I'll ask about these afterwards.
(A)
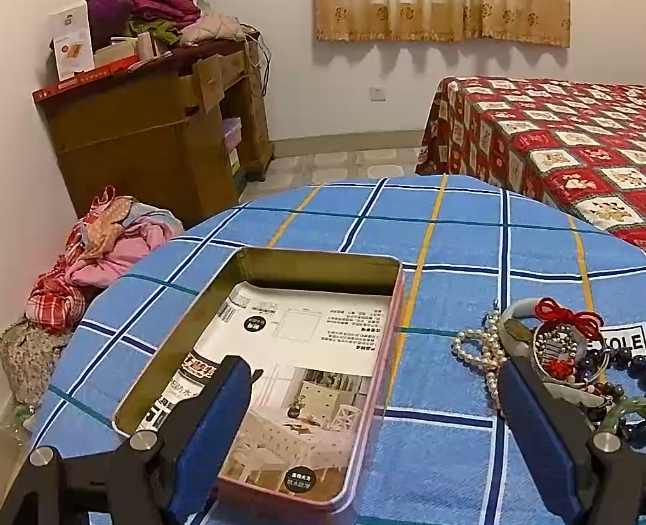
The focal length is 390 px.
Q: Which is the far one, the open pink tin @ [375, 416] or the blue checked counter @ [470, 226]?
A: That would be the blue checked counter.
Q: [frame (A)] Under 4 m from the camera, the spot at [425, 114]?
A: Yes
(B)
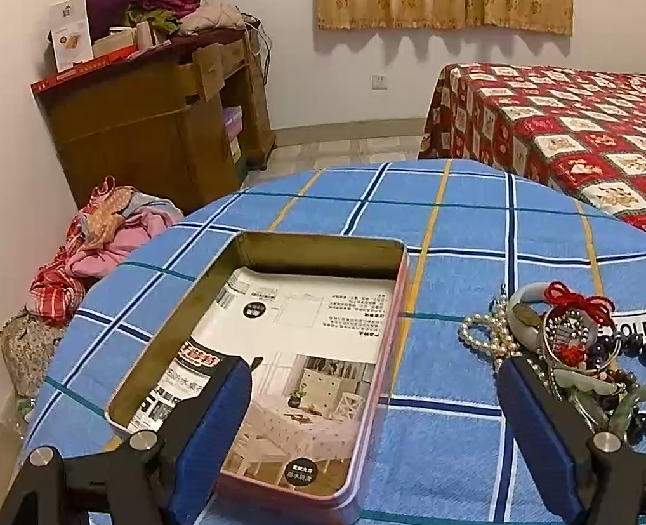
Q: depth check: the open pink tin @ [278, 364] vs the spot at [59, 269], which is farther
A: That's the spot at [59, 269].
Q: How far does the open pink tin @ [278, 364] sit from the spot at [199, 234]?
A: Roughly 0.199 m.
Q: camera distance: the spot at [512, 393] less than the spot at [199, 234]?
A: Yes
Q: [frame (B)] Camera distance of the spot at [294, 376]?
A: I'd say 0.256 m.
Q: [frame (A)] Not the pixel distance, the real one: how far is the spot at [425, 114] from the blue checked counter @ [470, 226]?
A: Just about 2.011 m.
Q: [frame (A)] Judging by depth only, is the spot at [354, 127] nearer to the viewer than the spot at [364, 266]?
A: No
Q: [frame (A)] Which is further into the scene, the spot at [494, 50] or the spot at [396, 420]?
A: The spot at [494, 50], it's more distant.
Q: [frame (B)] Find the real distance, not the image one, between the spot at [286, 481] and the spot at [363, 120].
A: It's about 2.263 m.
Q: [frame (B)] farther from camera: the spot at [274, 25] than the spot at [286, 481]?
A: Yes
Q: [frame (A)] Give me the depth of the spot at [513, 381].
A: The depth is 0.096 m.
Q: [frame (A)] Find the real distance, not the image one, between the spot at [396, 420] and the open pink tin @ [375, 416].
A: They're about 0.033 m apart.
